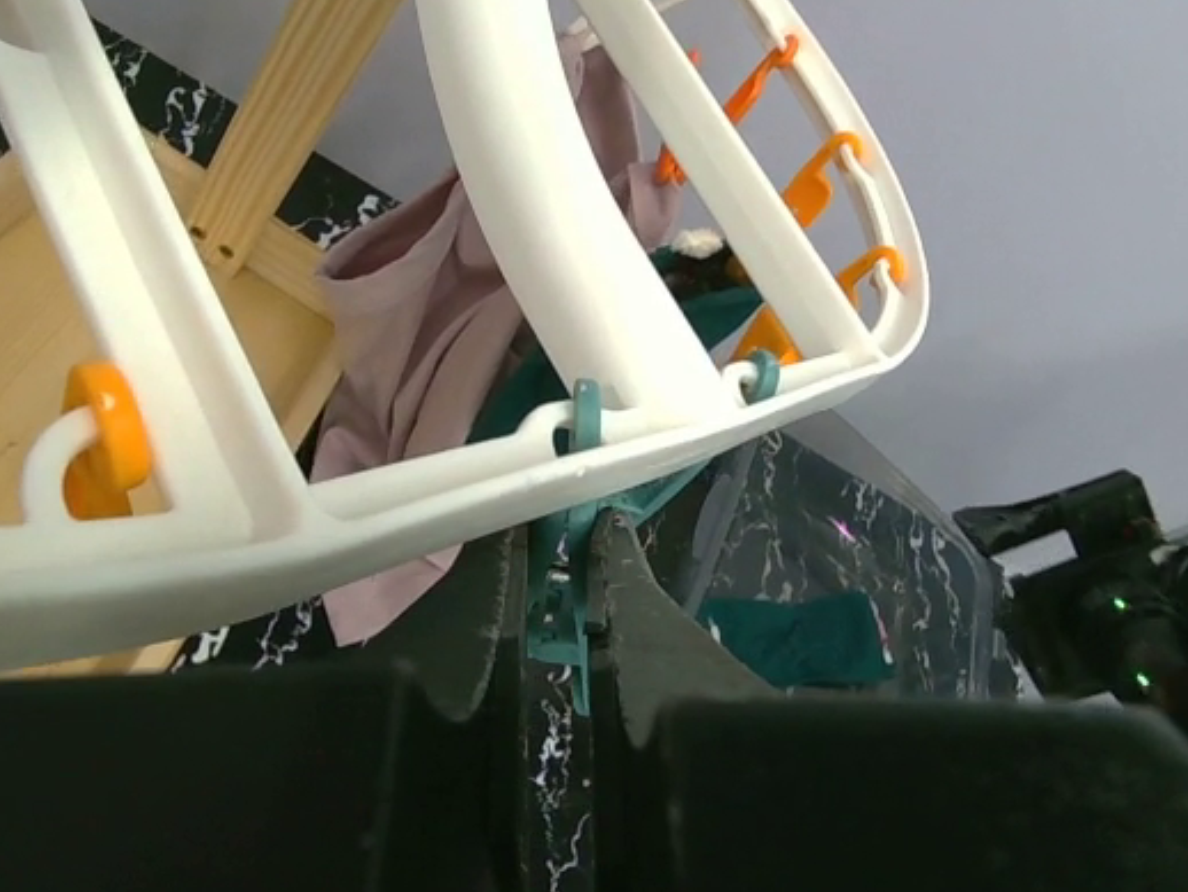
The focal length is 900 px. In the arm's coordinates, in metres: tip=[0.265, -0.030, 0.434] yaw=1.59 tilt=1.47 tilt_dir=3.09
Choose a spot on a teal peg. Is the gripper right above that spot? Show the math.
Teal peg: at (569, 526)
Going straight down, the gripper lands at: (565, 534)
Gap right in the picture ≈ -0.008 m
Gap up in the picture ≈ -0.006 m
Picture right, in the arm's axes = (cos(yaw), sin(yaw)) = (cos(1.59), sin(1.59)) = (-0.019, 1.000)
Picture up, in the arm's axes = (-sin(yaw), cos(yaw)) = (-1.000, -0.019)
Move = gap right * picture right + gap up * picture up = -0.008 * (-0.019, 1.000) + (-0.006) * (-1.000, -0.019) = (0.006, -0.008) m
New position = tip + move = (0.265, -0.030) + (0.006, -0.008) = (0.271, -0.038) m
Length of the move = sqrt(0.006^2 + (-0.008)^2) = 0.010 m
Lined up (within 0.02 m)? 0.010 < 0.02, so yes
